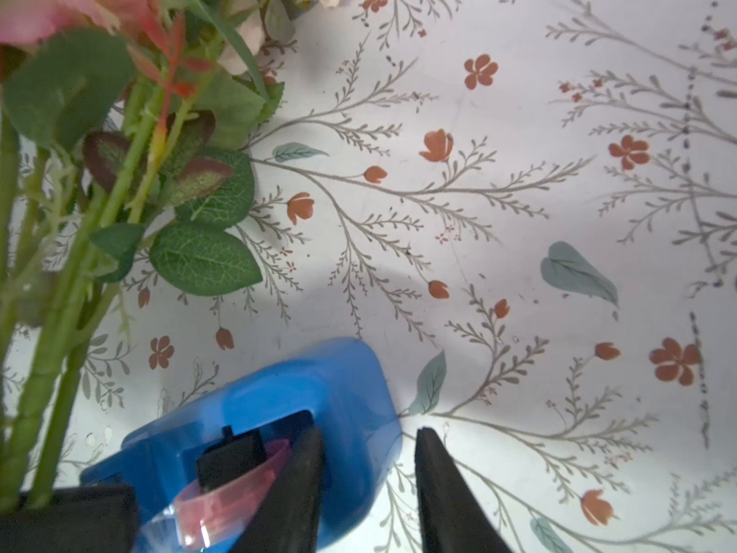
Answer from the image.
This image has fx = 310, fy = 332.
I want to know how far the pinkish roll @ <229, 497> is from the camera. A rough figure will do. Approximately 8 centimetres
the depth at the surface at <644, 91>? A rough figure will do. Approximately 13 centimetres
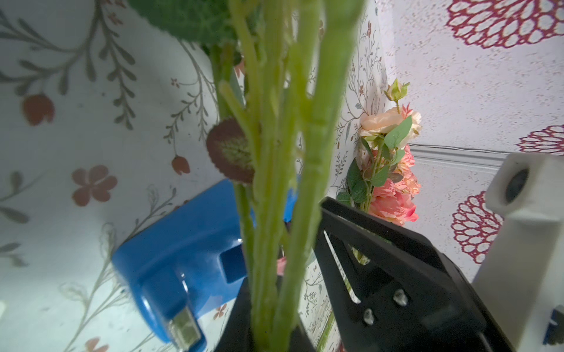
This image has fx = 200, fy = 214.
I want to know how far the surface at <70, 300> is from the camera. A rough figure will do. Approximately 8 centimetres
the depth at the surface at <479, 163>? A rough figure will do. Approximately 55 centimetres
